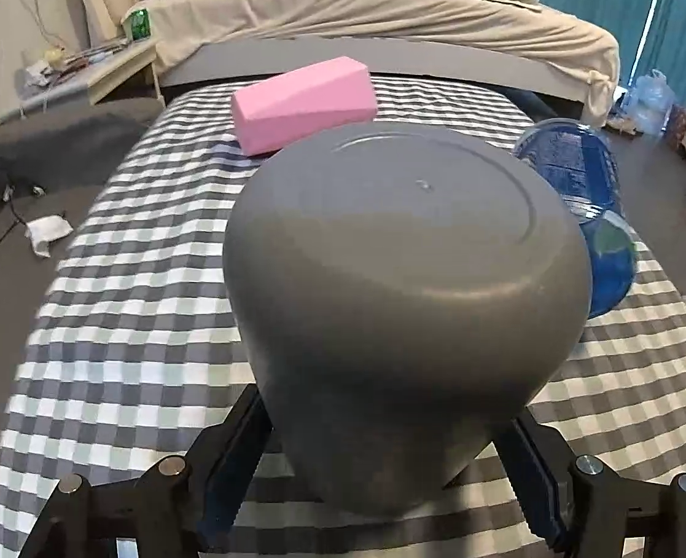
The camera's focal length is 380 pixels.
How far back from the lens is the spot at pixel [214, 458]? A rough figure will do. ~79 millimeters
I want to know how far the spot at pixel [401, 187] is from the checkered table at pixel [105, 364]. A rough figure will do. ~153 millimeters
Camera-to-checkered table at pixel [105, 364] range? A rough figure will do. ~145 millimeters
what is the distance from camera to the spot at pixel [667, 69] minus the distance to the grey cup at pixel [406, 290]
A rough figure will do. ~1934 millimeters
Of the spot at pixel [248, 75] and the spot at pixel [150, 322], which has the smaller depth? The spot at pixel [150, 322]
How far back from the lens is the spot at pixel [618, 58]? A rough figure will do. ~1053 millimeters
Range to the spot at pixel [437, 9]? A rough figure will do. ~1045 millimeters
